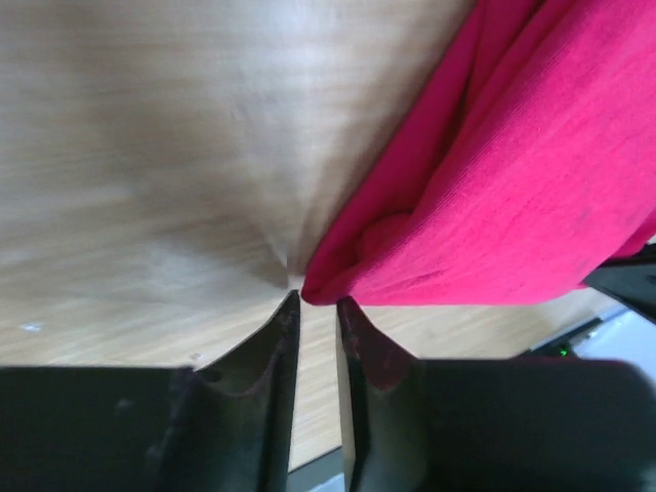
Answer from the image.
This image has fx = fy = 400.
Would you say the point at column 217, row 408 or the point at column 72, row 153 is farther from the camera?
=> Of the point at column 217, row 408 and the point at column 72, row 153, the more remote from the camera is the point at column 72, row 153.
Would you say the point at column 181, row 170 sits under 40 millimetres away from the camera?
=> no
Which is nearer to the camera, would you say: the point at column 586, row 219 or the point at column 409, row 204?
=> Of the point at column 586, row 219 and the point at column 409, row 204, the camera is closer to the point at column 409, row 204.
Taking depth into account, what's the distance between the point at column 505, row 229 and the point at column 72, row 153?
=> Going straight from the point at column 505, row 229 to the point at column 72, row 153 covers 152 millimetres.
